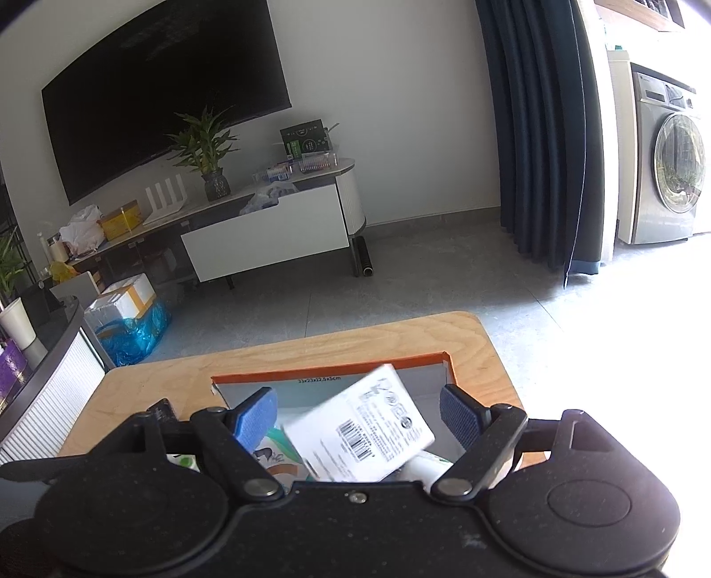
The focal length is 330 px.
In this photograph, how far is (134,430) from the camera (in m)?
0.072

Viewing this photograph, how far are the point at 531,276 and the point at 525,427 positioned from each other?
1.123 m

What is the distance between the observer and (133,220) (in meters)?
1.255

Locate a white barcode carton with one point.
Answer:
[360, 431]

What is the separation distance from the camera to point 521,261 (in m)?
1.139

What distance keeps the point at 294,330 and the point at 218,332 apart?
1.056 feet

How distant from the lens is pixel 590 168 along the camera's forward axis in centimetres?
73.8

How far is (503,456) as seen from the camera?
0.218 feet

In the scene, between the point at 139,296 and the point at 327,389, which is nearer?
the point at 327,389

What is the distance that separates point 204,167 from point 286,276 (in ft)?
1.928

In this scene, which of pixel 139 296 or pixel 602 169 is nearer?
pixel 602 169

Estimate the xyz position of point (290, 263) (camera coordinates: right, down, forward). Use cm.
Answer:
(-31.0, -22.9, 150.1)

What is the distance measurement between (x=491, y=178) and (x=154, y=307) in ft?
5.221

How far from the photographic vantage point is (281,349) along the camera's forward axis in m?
0.383

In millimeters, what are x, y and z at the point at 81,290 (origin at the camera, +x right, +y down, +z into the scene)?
(-1223, -99, 1086)

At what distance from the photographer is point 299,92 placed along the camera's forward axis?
3.716 ft

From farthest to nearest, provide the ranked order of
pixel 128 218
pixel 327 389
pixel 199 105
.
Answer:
pixel 128 218
pixel 199 105
pixel 327 389

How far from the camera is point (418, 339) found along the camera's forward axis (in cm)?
35.2
